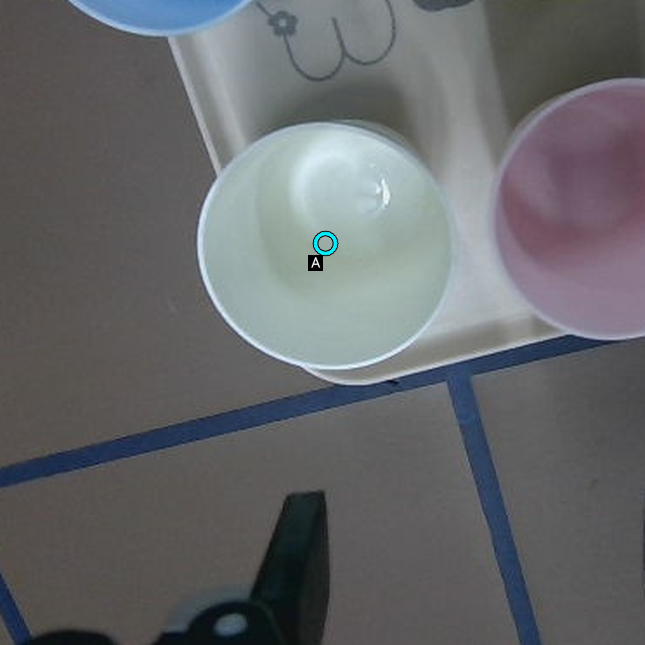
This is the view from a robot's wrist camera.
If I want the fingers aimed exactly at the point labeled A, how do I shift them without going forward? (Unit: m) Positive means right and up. [-0.053, +0.038]
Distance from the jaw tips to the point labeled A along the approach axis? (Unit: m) 0.166
